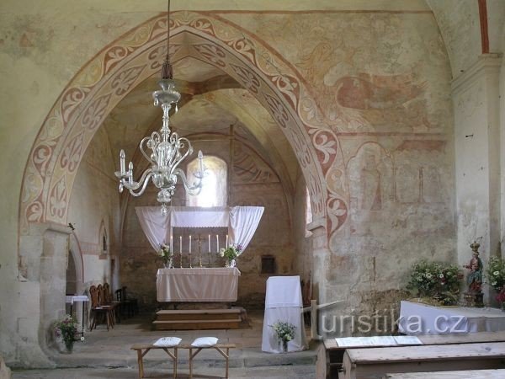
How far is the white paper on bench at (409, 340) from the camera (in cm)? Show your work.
Endpoints: (395, 340), (420, 340)
True size ≈ 21.8 cm
Size in pixels = 420 - 395 = 25 px
Focal length ≈ 560 px
Depth = focal length · true size / size in pixels = 560 · 21.8 / 25 = 488.3 cm
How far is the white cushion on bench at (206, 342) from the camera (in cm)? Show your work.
Endpoints: (192, 342), (218, 341)
True size ≈ 33.0 cm
Size in pixels = √((218 - 192)² + (342 - 341)²) = 26 px
Depth = focal length · true size / size in pixels = 560 · 33.0 / 26 = 710.8 cm
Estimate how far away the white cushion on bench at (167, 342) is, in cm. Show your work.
Endpoints: (153, 342), (180, 342)
True size ≈ 34.0 cm
Size in pixels = 180 - 153 = 27 px
Depth = focal length · true size / size in pixels = 560 · 34.0 / 27 = 705.2 cm
